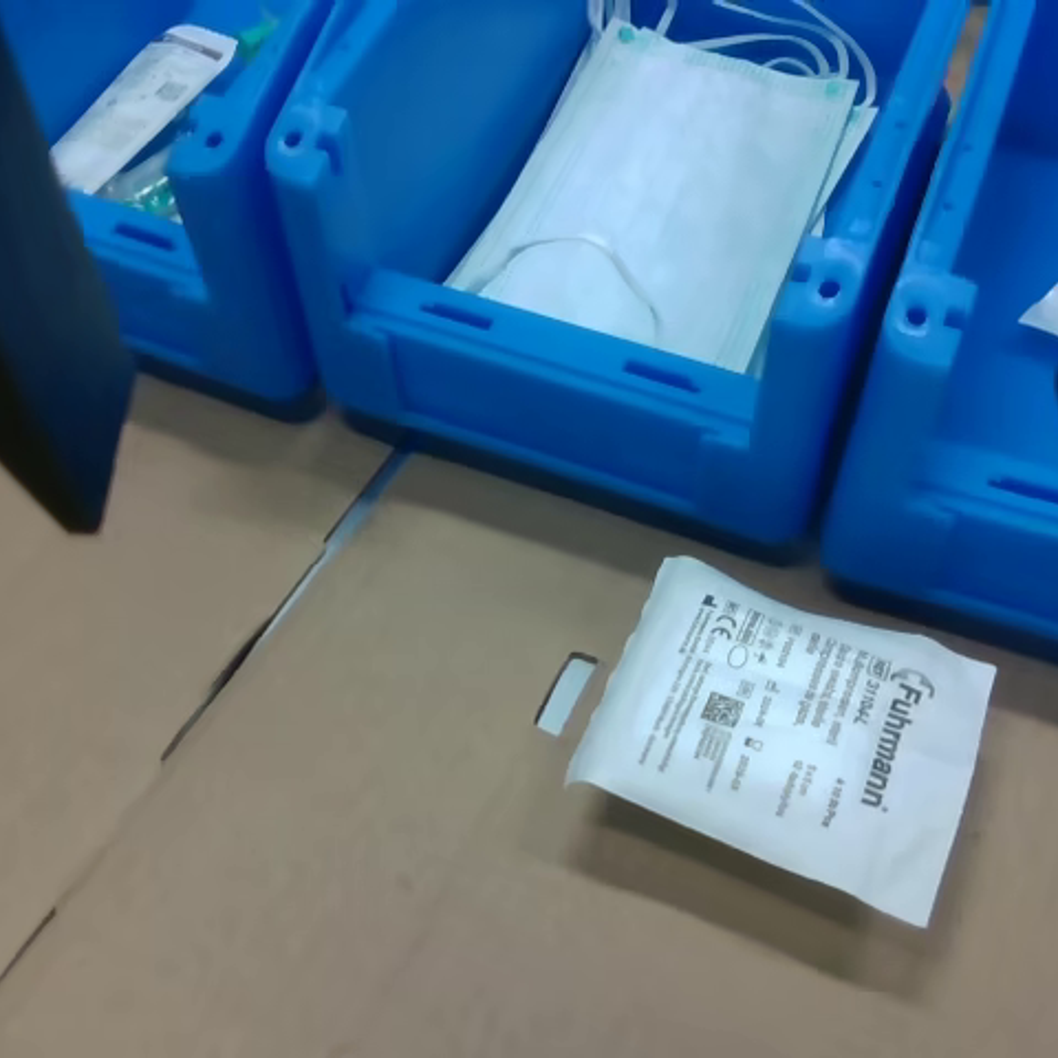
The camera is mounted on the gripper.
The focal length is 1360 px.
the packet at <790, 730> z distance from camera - 31.5 centimeters
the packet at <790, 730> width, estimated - 8.5 centimeters
